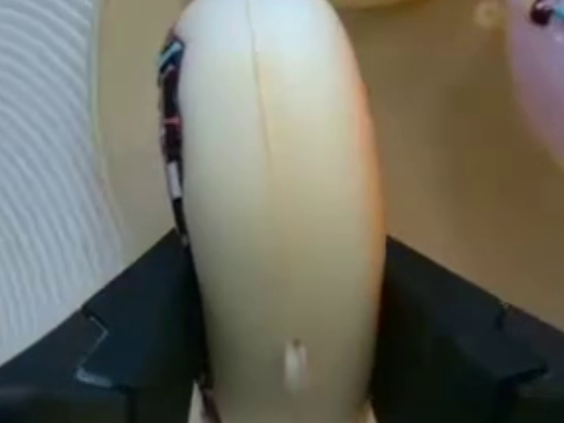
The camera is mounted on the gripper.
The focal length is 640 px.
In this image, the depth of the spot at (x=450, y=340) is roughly 7.1 cm.
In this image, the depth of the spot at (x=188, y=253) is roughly 9.3 cm.
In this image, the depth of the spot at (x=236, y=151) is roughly 8.2 cm.
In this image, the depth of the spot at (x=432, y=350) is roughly 7.5 cm.
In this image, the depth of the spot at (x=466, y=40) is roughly 15.1 cm.
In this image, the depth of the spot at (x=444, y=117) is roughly 15.3 cm.
